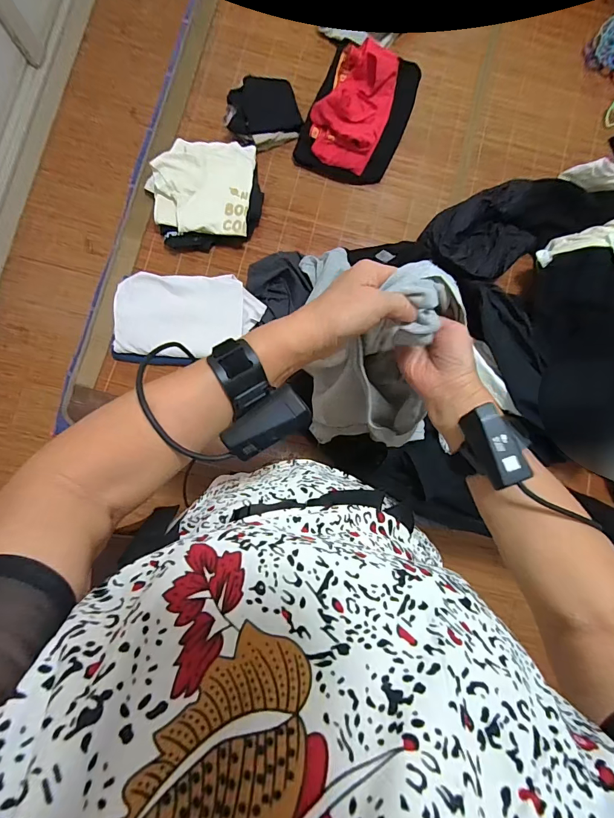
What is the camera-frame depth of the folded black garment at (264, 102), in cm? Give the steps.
Edge pixels: (227, 106), (297, 106)
Real span across the view ≈ 16.8 cm
Span in the image = 297 - 227 = 70 px
Focal length ≈ 390 px
Depth = focal length * real span / span in the image = 390 * 16.8 / 70 = 93.6 cm
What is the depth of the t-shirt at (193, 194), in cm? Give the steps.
Edge pixels: (144, 186), (253, 186)
Real span across the view ≈ 24.2 cm
Span in the image = 253 - 144 = 109 px
Depth = focal length * real span / span in the image = 390 * 24.2 / 109 = 86.6 cm
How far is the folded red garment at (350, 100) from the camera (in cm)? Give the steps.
Edge pixels: (385, 47), (325, 165)
Real span across the view ≈ 29.8 cm
Span in the image = sqrt((385 - 325)^2 + (165 - 47)^2) = 132 px
Depth = focal length * real span / span in the image = 390 * 29.8 / 132 = 88.0 cm
